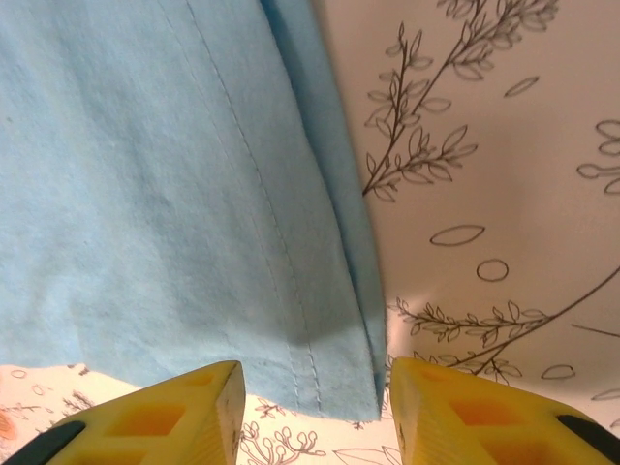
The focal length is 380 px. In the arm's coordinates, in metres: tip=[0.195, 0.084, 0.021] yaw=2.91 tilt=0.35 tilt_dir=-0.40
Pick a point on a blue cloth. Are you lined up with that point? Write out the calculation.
Blue cloth: pixel (186, 230)
Spot straight below the gripper: (329, 351)
Offset right in the image ≈ -0.040 m
Offset up in the image ≈ 0.031 m
Image right, in the arm's axes = (cos(yaw), sin(yaw)) = (cos(2.91), sin(2.91)) = (-0.973, 0.230)
Image up, in the arm's axes = (-sin(yaw), cos(yaw)) = (-0.230, -0.973)
Move = offset right × image right + offset up × image up = -0.040 × (-0.973, 0.230) + 0.031 × (-0.230, -0.973) = (0.032, -0.039) m
New position = tip + move = (0.195, 0.084) + (0.032, -0.039) = (0.227, 0.045) m
Distance to move = √(0.032² + (-0.039)²) = 0.050 m
Lined up (within 0.02 m)? 0.050 ≥ 0.02, so no
